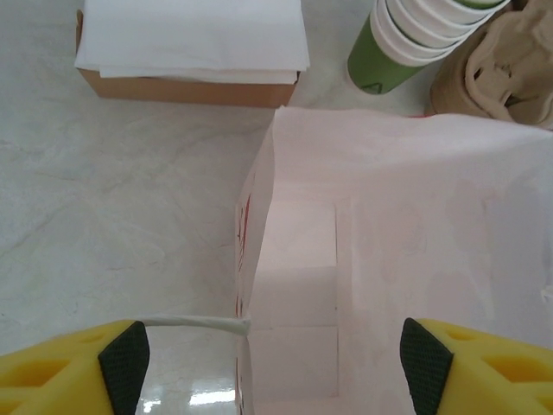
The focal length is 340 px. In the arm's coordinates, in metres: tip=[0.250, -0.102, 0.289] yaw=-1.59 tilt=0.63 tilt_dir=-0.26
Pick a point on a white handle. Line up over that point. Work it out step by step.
White handle: pixel (194, 324)
Going straight down, the gripper lands at: (229, 282)
Gap right in the image ~ -0.035 m
Gap up in the image ~ -0.042 m
Image right, in the arm's axes = (cos(yaw), sin(yaw)) = (cos(-1.59), sin(-1.59)) = (-0.019, -1.000)
Image up, in the arm's axes = (-sin(yaw), cos(yaw)) = (1.000, -0.019)
Move = gap right * image right + gap up * image up = -0.035 * (-0.019, -1.000) + (-0.042) * (1.000, -0.019) = (-0.041, 0.036) m
Target = tip + move = (0.250, -0.102) + (-0.041, 0.036) = (0.209, -0.066) m
Distance to move = sqrt((-0.041)**2 + 0.036**2) = 0.055 m
Already lined up (within 0.02 m)? 0.055 >= 0.02, so no
